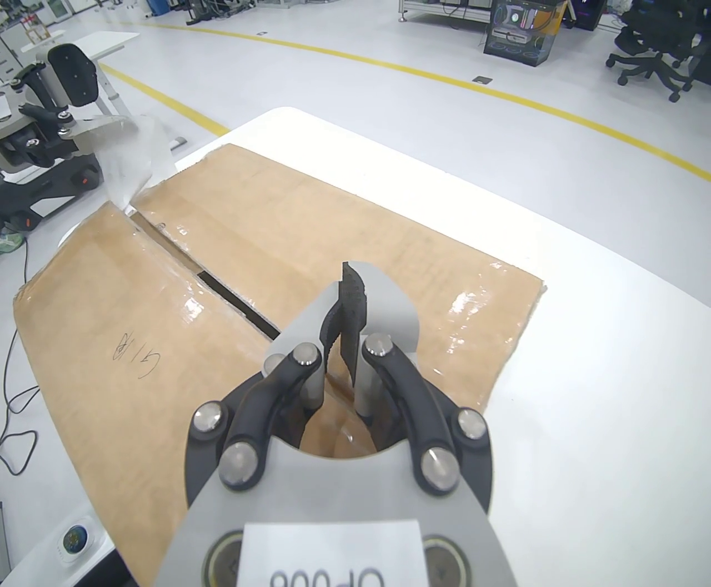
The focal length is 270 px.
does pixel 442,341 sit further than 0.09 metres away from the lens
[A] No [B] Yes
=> B
